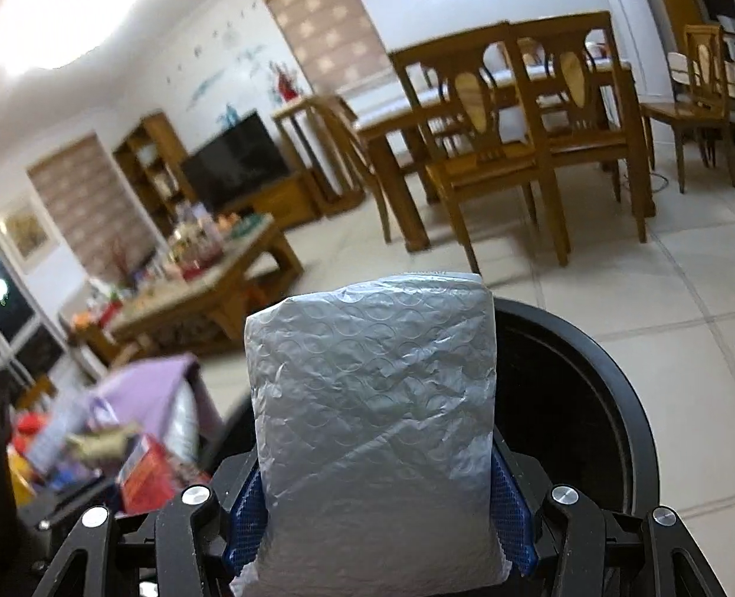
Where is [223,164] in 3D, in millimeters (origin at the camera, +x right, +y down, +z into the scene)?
(-1495, -1425, 3446)

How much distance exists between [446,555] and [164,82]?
4.854m

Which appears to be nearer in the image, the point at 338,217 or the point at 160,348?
the point at 160,348

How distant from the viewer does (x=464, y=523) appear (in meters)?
0.094

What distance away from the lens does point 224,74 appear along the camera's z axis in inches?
125.60

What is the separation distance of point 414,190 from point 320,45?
1.784 meters

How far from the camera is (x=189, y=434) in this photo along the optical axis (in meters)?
0.280

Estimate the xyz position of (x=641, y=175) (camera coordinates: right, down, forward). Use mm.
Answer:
(1273, -624, 1298)

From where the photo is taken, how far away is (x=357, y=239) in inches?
102.97

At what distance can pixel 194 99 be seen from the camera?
3.416 m

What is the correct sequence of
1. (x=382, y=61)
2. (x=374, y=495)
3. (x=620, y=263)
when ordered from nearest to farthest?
(x=374, y=495) < (x=620, y=263) < (x=382, y=61)

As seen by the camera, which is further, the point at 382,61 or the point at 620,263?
the point at 382,61

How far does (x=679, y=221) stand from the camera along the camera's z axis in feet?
4.356

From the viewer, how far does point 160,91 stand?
339.1 centimetres

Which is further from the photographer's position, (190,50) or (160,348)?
(190,50)

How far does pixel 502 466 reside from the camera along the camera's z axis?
0.093 meters

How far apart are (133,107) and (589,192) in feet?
16.491

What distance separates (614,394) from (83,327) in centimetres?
358.9

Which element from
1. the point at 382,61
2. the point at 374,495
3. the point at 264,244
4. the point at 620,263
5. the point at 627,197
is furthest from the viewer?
the point at 382,61

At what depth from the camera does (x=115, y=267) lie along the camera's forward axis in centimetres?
352.6

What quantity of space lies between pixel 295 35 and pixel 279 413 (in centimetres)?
387.6

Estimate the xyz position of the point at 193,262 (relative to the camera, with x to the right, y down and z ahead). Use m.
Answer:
(-1.015, -0.228, 1.967)

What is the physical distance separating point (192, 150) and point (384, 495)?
4.672 m
